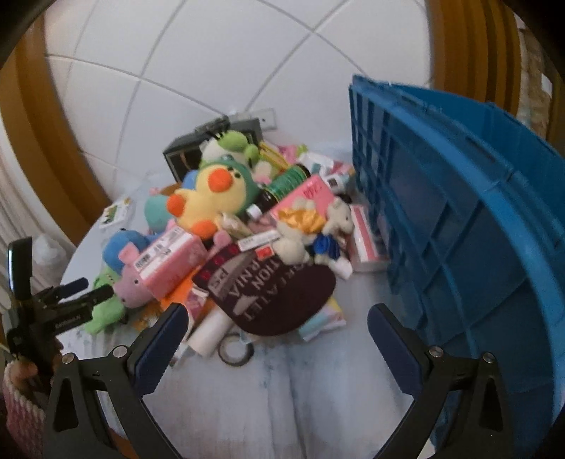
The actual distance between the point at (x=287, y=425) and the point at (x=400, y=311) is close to 263 mm.
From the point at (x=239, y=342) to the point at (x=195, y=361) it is 92 mm.
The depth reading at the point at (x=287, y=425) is 232 mm.
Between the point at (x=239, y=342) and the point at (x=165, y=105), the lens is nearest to the point at (x=239, y=342).
